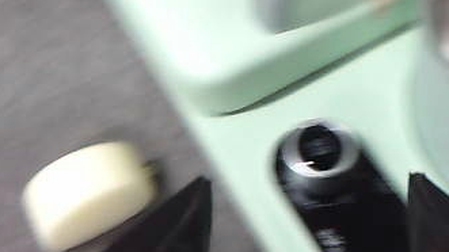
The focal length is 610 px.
Prompt: If this photo were rotated 90 degrees clockwise, would the control knobs @ column 320, row 153 be above or below the smooth bun @ column 90, row 194?
Response: Below

Prompt: A horizontal line sweeps down the photo from the top edge. Which of the control knobs @ column 320, row 153 or the smooth bun @ column 90, row 194 does it touch first?
Response: The control knobs

Prompt: A curtain drawn sideways across the camera's view hides the control knobs @ column 320, row 153 sooner than the smooth bun @ column 90, row 194. Was it drawn from the right or left?
Response: Right

Prompt: Treating the image as a 2D array with row 0 at the bottom, is the control knobs @ column 320, row 153 in a lower-numbered row than the smooth bun @ column 90, row 194?
Response: No

